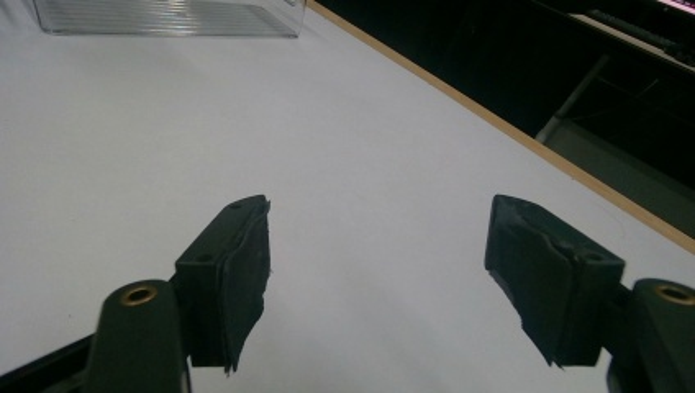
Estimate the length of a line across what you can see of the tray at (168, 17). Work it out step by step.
True size ≈ 25.3 cm
Edges: (38, 18), (302, 18)
Apparent size = 302 − 38 = 264 px
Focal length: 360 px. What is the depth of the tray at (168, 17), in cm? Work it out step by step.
Depth = focal length × true size / apparent size = 360 × 25.3 / 264 = 34.5 cm
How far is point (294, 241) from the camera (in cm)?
20.0
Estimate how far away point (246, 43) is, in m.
0.38
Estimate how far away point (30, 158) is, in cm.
18.5
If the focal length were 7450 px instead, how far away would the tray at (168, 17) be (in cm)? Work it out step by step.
Depth = focal length × true size / apparent size = 7450 × 25.3 / 264 = 714.0 cm
